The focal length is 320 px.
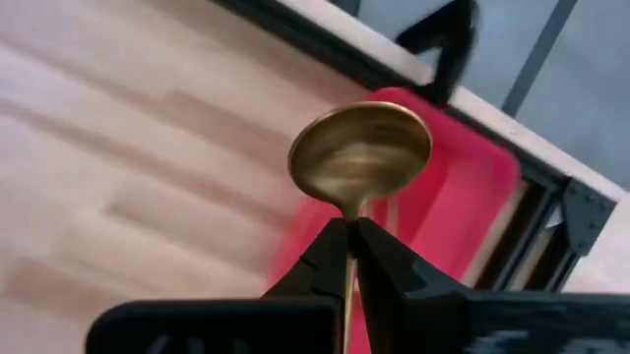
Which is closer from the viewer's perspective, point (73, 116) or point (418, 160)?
point (418, 160)

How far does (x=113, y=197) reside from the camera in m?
0.256

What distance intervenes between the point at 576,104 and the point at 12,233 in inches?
21.97

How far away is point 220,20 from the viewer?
0.814 ft

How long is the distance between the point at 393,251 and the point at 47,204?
0.945 feet

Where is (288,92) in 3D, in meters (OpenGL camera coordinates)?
(-0.027, 0.070, -0.266)

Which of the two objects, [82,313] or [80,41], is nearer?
[80,41]

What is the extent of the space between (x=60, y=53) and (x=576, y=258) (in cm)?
47.8

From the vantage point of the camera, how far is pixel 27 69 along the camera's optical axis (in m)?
0.232

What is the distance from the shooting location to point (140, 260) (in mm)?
267

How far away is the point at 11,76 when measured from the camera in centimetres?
23.1

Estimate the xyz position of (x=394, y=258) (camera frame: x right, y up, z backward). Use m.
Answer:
(0.017, -0.019, -0.074)

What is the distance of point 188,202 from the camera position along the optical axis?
0.875 feet

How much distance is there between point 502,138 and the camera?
0.934 feet

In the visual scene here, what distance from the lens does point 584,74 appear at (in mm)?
361

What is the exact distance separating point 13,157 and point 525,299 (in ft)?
1.077

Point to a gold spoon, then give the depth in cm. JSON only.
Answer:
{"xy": [361, 154], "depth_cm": 9.9}
